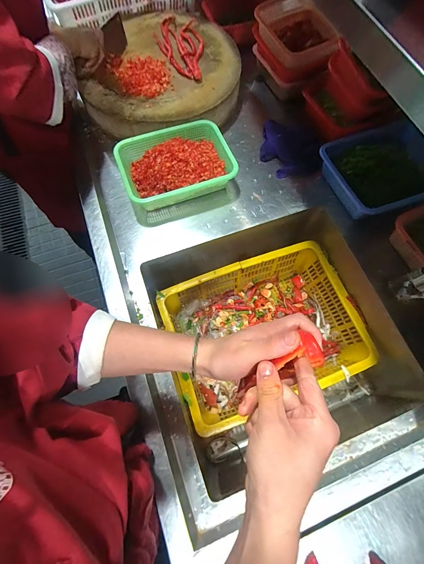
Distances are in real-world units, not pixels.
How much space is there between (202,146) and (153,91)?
0.666 feet

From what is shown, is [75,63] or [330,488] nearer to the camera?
[330,488]

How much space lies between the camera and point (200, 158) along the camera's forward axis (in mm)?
682

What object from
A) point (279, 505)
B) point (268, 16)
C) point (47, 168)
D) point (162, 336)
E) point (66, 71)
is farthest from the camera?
point (47, 168)

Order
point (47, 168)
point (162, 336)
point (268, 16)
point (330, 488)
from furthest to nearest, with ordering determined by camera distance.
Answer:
point (47, 168) → point (268, 16) → point (330, 488) → point (162, 336)

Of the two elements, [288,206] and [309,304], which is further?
[309,304]

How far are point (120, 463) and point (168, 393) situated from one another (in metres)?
0.222

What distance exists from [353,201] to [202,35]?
633 millimetres

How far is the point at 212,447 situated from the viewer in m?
0.756

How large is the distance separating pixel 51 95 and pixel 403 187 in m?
0.830

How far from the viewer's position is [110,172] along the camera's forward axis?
762 mm

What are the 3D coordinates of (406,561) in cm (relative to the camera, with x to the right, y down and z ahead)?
(32.8, 47.0, 48.2)

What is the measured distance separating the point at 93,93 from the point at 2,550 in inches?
36.19

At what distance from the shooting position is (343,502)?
50.4cm

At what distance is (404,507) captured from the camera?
50.9cm

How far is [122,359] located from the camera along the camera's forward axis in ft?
1.088

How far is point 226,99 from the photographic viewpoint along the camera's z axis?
726 mm

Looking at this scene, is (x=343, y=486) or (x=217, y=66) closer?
(x=343, y=486)

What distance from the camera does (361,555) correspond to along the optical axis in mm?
481

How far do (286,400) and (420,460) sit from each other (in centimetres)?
47.8

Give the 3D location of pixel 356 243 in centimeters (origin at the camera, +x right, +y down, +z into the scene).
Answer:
(37.2, -10.0, 70.6)

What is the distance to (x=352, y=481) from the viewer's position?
519 millimetres

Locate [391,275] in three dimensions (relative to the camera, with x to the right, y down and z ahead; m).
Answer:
(0.423, -0.017, 0.648)
